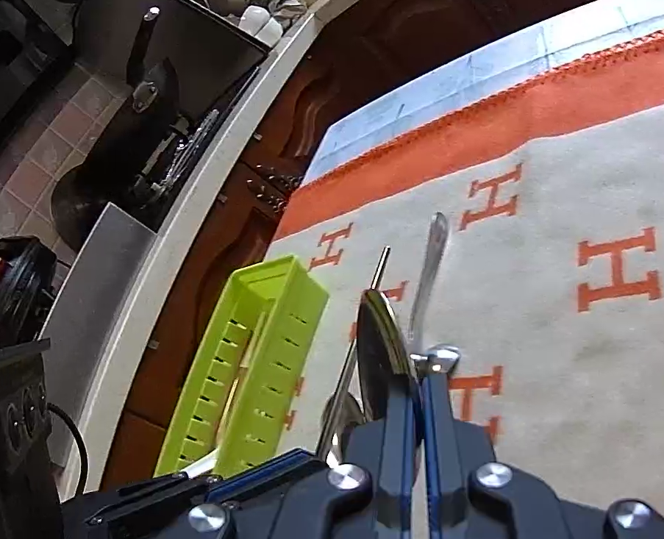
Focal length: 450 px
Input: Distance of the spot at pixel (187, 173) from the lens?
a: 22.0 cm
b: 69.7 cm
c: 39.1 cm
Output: b: 69.7 cm
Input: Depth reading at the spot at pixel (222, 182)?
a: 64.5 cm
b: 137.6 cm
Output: a: 64.5 cm
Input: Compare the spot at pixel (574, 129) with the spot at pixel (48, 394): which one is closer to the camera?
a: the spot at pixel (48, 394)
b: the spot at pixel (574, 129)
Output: b: the spot at pixel (574, 129)
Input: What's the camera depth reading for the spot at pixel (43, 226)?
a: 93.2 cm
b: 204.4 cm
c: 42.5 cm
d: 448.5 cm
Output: a: 93.2 cm
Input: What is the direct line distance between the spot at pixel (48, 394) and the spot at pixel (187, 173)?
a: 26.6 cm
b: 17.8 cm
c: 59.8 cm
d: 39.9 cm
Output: d: 39.9 cm
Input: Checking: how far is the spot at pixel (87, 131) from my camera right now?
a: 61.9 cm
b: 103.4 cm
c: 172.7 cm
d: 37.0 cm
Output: b: 103.4 cm
